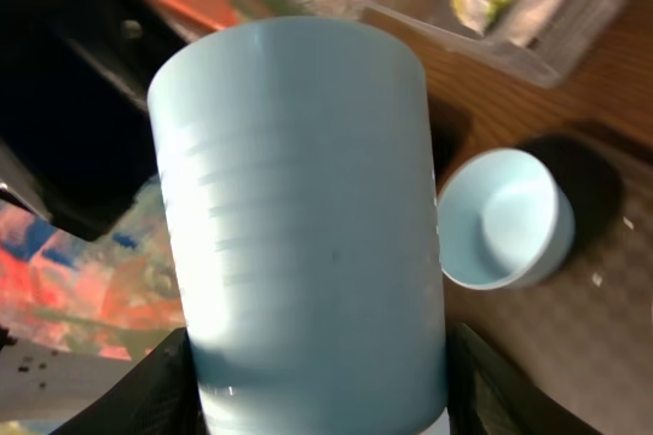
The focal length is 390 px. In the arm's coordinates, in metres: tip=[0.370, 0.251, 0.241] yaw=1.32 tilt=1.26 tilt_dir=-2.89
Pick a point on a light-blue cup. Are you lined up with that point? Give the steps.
Light-blue cup: pixel (288, 102)
Where the gripper would land if it went straight down: (328, 359)
Error right in the image ~ 0.036 m, after correcting for the viewing angle (in raw pixels, the point is left of the landing spot)
Error up in the image ~ 0.035 m
Image right, in the arm's axes = (cos(yaw), sin(yaw)) = (cos(1.32), sin(1.32)) = (0.248, 0.969)
Image up, in the arm's axes = (-sin(yaw), cos(yaw)) = (-0.969, 0.248)
Move = error right * image right + error up * image up = 0.036 * (0.248, 0.969) + 0.035 * (-0.969, 0.248) = (-0.025, 0.044) m
Goal = tip + move = (0.370, 0.251) + (-0.025, 0.044) = (0.345, 0.295) m
Length of the move = sqrt((-0.025)**2 + 0.044**2) = 0.051 m
Lined up (within 0.02 m)? 0.051 >= 0.02, so no
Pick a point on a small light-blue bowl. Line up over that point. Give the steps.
Small light-blue bowl: pixel (506, 216)
Where the gripper would land if it went straight down: (328, 359)
Error right in the image ~ -0.083 m, after correcting for the viewing angle (in raw pixels, the point is right of the landing spot)
Error up in the image ~ 0.168 m
Image right, in the arm's axes = (cos(yaw), sin(yaw)) = (cos(1.32), sin(1.32)) = (0.248, 0.969)
Image up, in the arm's axes = (-sin(yaw), cos(yaw)) = (-0.969, 0.248)
Move = error right * image right + error up * image up = -0.083 * (0.248, 0.969) + 0.168 * (-0.969, 0.248) = (-0.183, -0.039) m
Goal = tip + move = (0.370, 0.251) + (-0.183, -0.039) = (0.187, 0.212) m
Length of the move = sqrt((-0.183)**2 + (-0.039)**2) = 0.187 m
Lined up already (within 0.02 m)? 0.187 >= 0.02, so no
